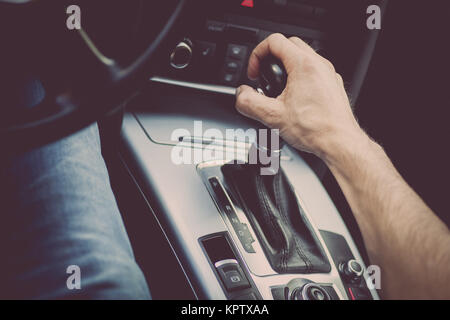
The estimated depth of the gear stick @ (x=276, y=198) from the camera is 61.0 cm.
